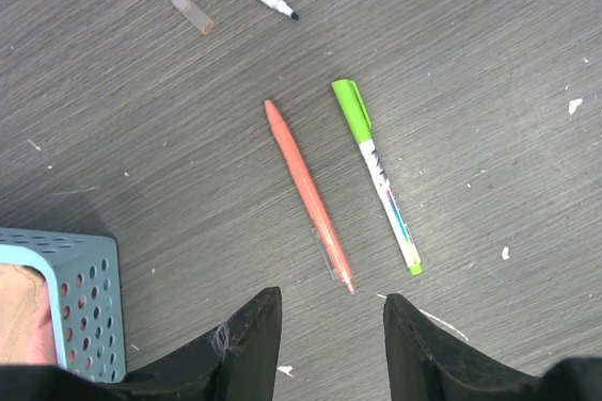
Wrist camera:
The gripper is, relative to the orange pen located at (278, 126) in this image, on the right.
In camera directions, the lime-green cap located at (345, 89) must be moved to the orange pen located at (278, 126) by 4 centimetres left, 2 centimetres down and 1 centimetre forward.
